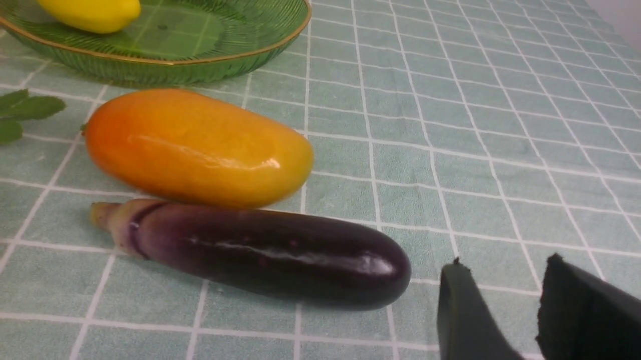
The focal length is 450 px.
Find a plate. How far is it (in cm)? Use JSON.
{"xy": [210, 63], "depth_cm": 30.6}
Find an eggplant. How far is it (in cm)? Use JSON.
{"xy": [261, 260], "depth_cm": 19.9}
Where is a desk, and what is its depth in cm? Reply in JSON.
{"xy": [475, 125], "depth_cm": 38.0}
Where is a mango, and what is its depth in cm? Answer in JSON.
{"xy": [200, 147], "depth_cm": 22.8}
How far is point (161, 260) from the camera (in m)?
0.214
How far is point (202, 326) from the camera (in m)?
0.212
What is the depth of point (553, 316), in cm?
11.0
